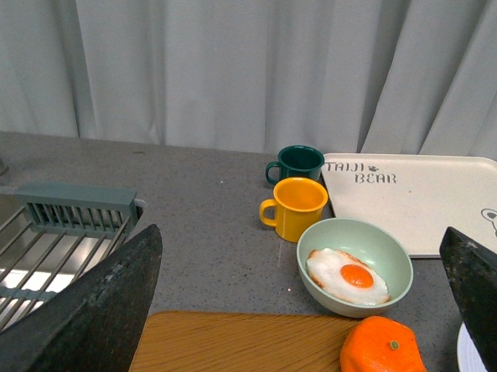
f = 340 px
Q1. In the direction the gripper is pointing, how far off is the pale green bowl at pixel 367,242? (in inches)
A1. Roughly 10.1 inches.

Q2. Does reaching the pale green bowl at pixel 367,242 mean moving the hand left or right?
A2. Looks like right.

